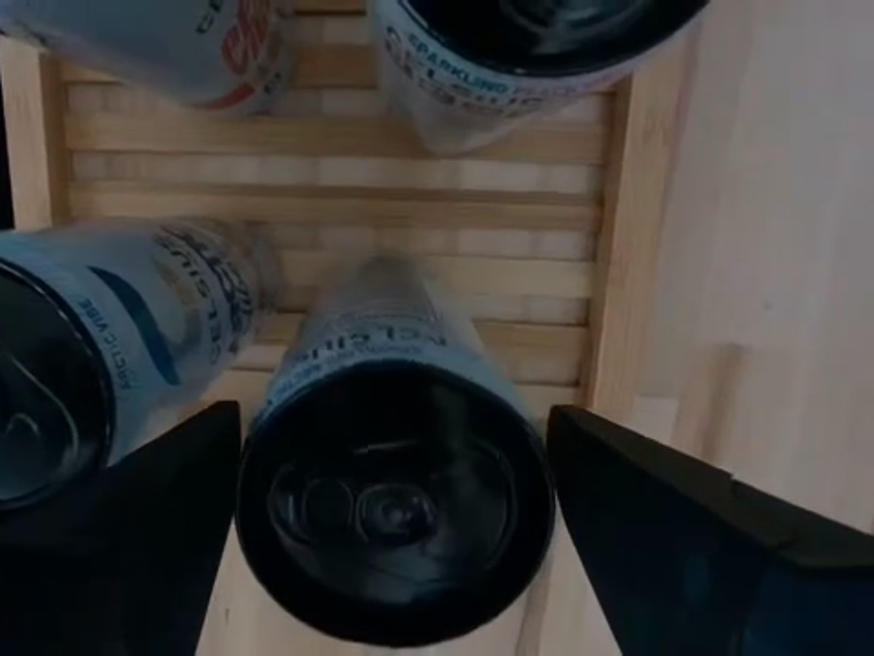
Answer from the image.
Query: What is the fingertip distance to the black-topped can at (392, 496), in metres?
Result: Something like 0.013 metres.
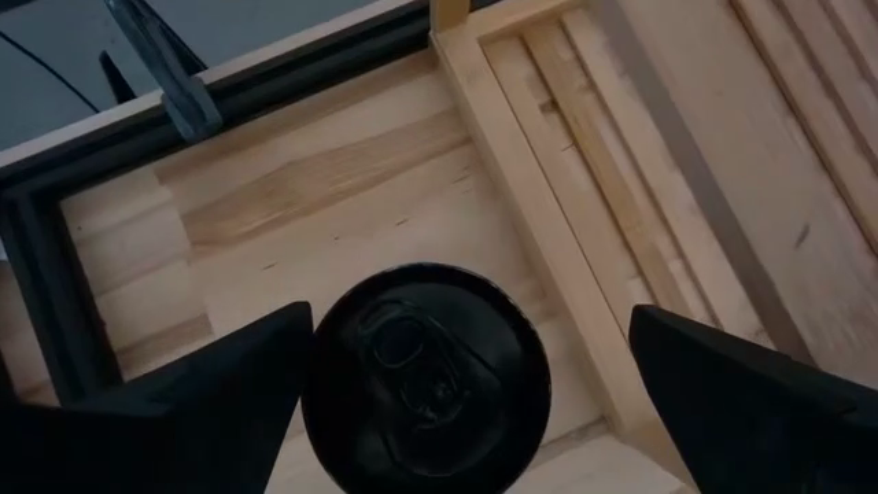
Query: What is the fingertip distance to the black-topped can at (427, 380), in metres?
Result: Something like 0.021 metres.
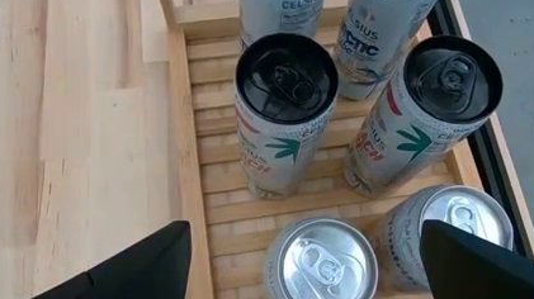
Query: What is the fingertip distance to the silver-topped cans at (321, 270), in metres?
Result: Something like 0.123 metres.
